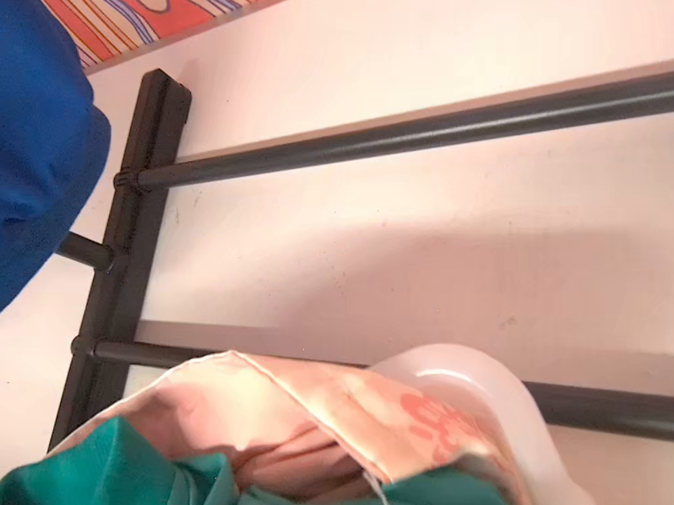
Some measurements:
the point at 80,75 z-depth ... 31.9 centimetres.
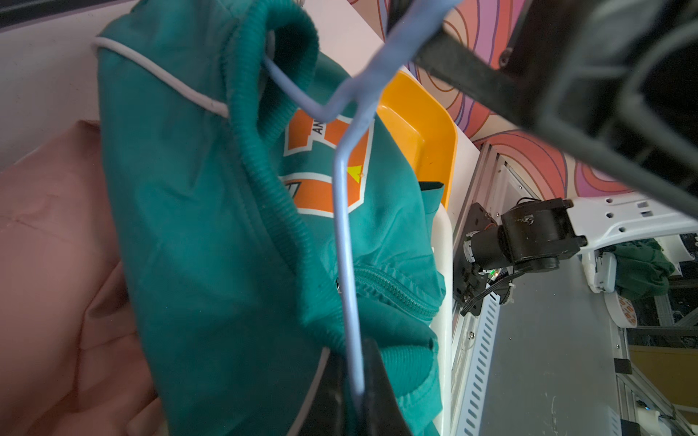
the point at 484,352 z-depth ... 37.8 centimetres.
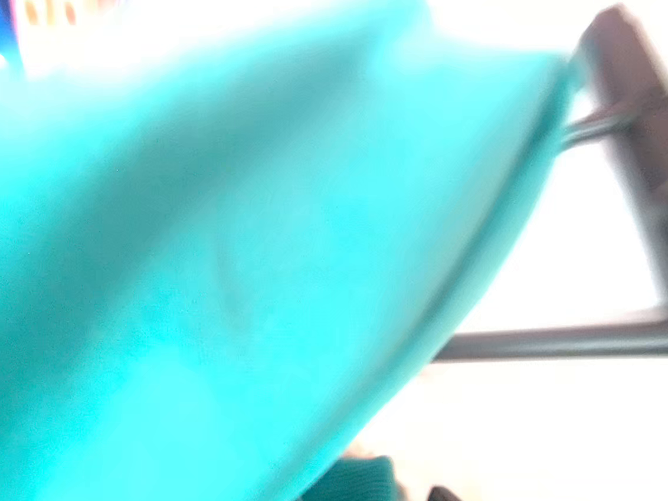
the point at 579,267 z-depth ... 33.2 centimetres.
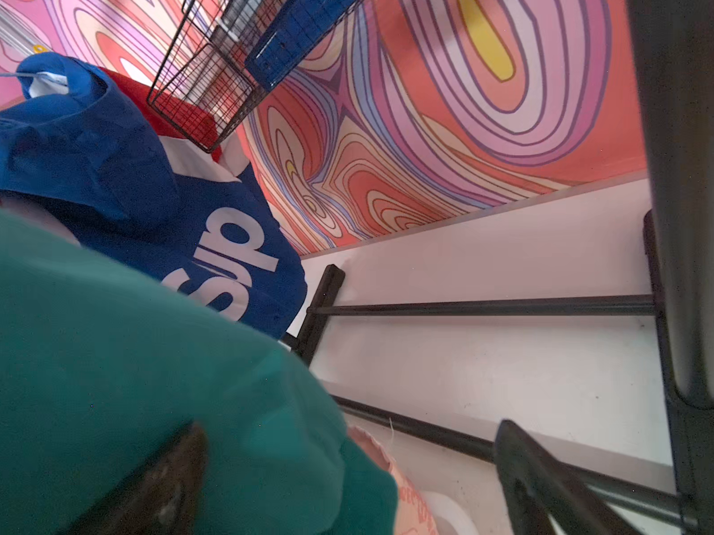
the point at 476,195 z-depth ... 55.3 centimetres.
